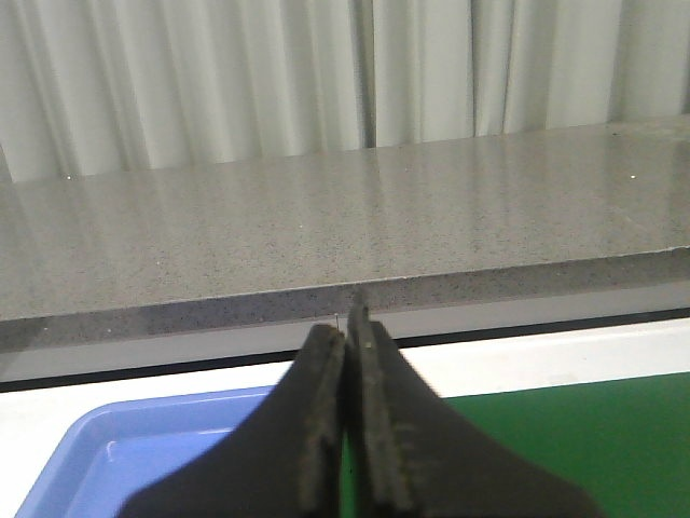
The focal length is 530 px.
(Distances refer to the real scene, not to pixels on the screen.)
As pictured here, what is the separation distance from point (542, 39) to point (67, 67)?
97.5cm

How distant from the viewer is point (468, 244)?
655 mm

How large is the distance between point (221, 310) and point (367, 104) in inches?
27.83

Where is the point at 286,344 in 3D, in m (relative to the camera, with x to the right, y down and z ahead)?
(-0.071, 0.130, 0.628)

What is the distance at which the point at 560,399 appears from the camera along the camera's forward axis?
16.84 inches

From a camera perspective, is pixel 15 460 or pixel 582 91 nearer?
pixel 15 460

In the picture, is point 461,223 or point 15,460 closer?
point 15,460

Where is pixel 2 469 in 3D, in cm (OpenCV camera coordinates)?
(-32.6, 22.3, 50.3)

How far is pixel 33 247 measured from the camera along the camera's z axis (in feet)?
2.59

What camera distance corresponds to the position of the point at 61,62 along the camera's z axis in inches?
41.50

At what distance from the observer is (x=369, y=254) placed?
2.161 ft

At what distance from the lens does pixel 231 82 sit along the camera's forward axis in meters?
1.11

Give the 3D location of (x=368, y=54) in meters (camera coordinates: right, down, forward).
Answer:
(0.047, -0.381, 1.120)

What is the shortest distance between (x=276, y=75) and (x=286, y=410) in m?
1.10

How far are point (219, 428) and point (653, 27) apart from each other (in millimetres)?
1159

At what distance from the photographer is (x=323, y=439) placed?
78 mm

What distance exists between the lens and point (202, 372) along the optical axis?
62.0 centimetres

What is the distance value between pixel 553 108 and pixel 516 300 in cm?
73.6

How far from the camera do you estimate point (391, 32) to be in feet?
3.57

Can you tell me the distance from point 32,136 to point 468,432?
128.1 cm

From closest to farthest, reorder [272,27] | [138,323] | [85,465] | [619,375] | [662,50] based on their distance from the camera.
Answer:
[85,465] < [619,375] < [138,323] < [272,27] < [662,50]

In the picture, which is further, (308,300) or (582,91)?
(582,91)

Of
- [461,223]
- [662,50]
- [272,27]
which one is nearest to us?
[461,223]
